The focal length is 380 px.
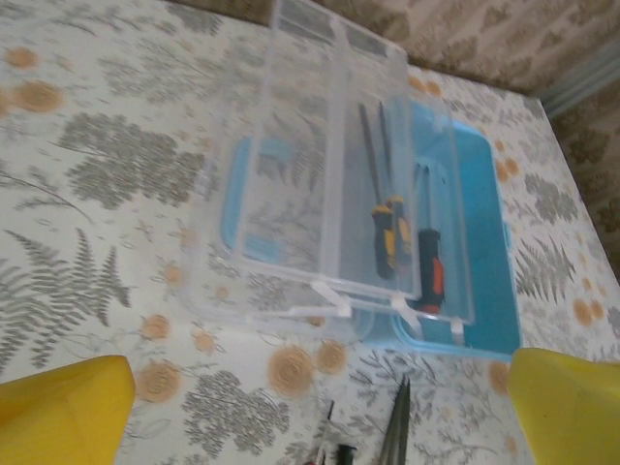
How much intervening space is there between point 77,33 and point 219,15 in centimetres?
15.5

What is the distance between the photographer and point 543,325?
49.4 cm

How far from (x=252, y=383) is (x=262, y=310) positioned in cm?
6.0

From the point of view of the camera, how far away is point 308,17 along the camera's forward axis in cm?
30.4

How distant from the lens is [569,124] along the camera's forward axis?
73.5cm

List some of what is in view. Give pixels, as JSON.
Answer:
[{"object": "clear lid", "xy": [291, 184]}]

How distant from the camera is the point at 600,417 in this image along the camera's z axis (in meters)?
0.065

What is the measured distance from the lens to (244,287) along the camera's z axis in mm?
330

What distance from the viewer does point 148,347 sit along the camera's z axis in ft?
0.920

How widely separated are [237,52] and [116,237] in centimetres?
25.1

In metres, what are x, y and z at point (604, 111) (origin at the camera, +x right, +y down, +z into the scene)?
(0.531, -0.220, 0.679)

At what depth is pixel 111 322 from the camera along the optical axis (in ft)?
0.903

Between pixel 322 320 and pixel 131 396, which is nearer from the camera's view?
pixel 131 396

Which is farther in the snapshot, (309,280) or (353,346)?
(353,346)

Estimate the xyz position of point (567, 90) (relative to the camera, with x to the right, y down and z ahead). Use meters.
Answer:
(0.485, -0.272, 0.713)

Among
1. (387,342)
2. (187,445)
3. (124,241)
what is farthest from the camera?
(387,342)

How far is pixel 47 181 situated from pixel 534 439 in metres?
0.338

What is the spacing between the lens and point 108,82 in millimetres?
340
